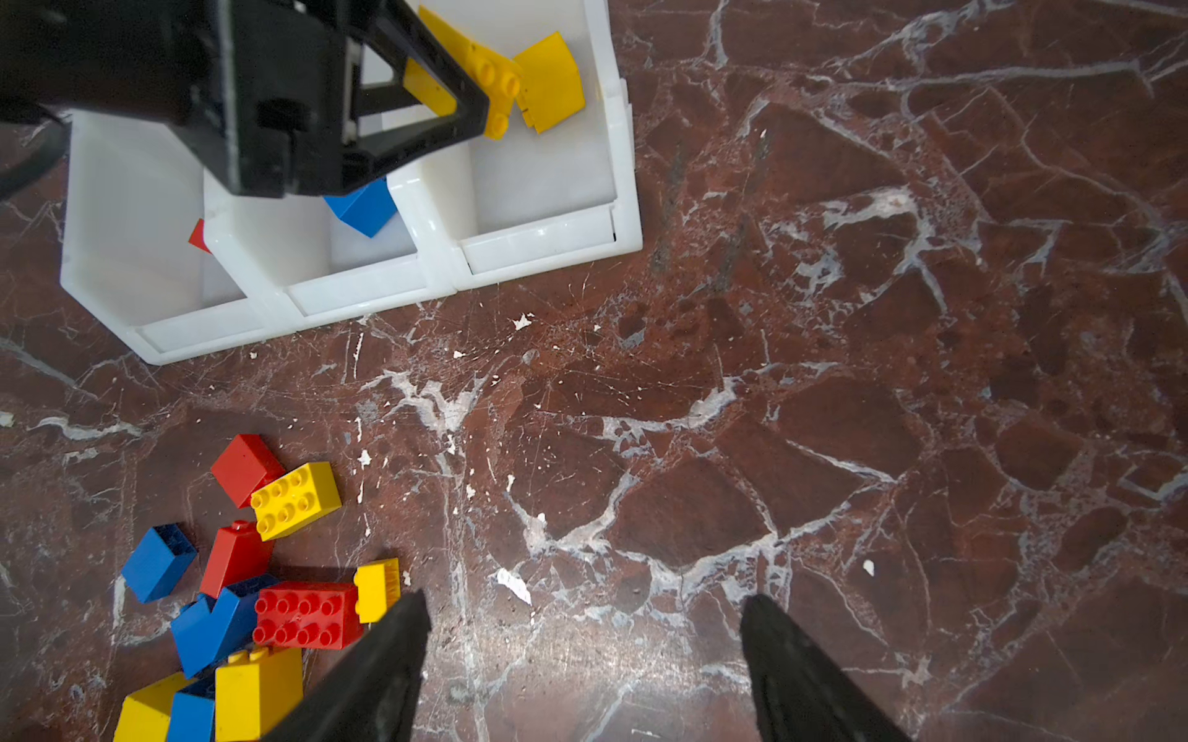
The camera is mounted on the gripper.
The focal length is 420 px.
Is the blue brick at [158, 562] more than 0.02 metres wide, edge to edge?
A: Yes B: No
A
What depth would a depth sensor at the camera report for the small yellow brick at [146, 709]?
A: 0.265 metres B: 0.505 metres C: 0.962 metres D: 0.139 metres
A
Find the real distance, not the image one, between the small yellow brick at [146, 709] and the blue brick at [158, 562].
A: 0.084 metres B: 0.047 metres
A
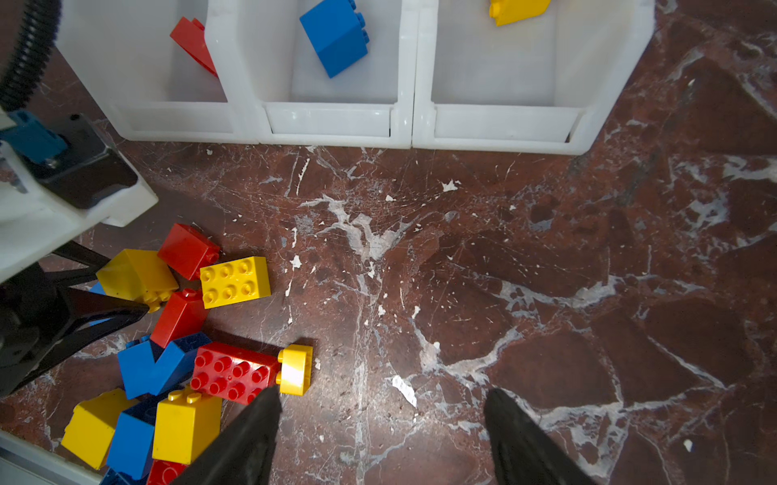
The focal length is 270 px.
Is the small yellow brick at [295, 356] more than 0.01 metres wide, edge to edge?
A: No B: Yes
B
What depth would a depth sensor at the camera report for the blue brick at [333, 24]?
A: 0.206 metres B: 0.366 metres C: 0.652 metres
A
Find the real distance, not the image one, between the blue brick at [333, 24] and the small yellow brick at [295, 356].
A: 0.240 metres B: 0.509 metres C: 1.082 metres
A
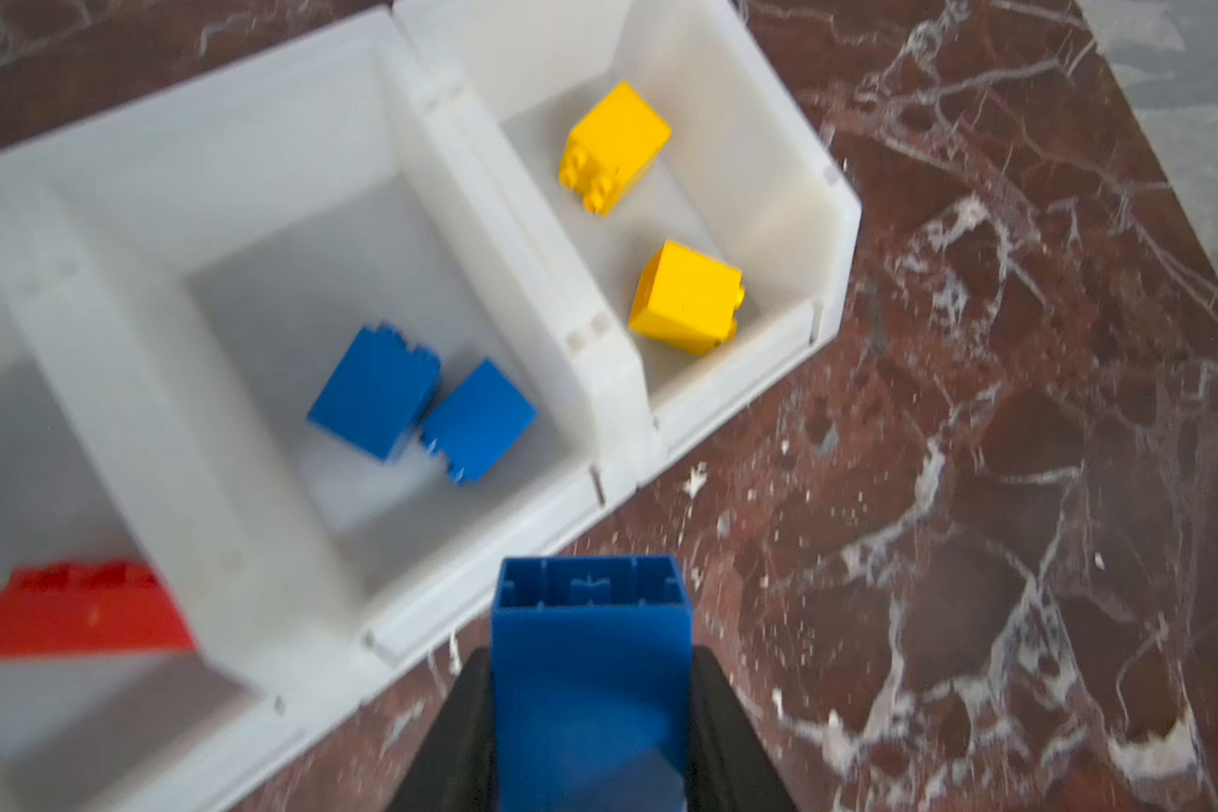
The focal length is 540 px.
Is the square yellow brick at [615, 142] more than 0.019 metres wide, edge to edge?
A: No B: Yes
B
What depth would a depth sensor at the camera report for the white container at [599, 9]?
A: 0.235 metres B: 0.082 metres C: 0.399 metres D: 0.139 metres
A
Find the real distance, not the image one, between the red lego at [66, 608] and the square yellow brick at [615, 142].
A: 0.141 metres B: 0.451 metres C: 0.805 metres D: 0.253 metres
D
